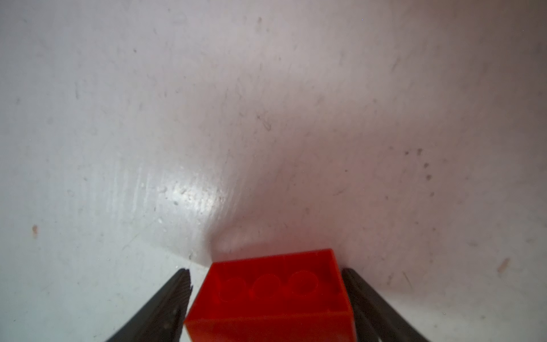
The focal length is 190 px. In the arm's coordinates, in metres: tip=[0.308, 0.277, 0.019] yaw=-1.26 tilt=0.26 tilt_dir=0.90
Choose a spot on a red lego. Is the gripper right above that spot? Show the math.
Red lego: at (278, 297)
Going straight down, the gripper lands at: (260, 280)
Offset right in the picture ~ 0.008 m
Offset up in the picture ~ 0.007 m (measured in the arm's xy plane; from this camera angle, the point appears below the landing spot)
Picture right, in the arm's axes = (cos(yaw), sin(yaw)) = (cos(-1.26), sin(-1.26)) = (0.306, -0.952)
Picture up, in the arm's axes = (-sin(yaw), cos(yaw)) = (0.952, 0.306)
Move = offset right * picture right + offset up * picture up = 0.008 * (0.306, -0.952) + 0.007 * (0.952, 0.306) = (0.009, -0.005) m
New position = tip + move = (0.308, 0.277) + (0.009, -0.005) = (0.317, 0.272) m
Length of the move = sqrt(0.009**2 + (-0.005)**2) = 0.010 m
Lined up (within 0.02 m)? 0.010 < 0.02, so yes
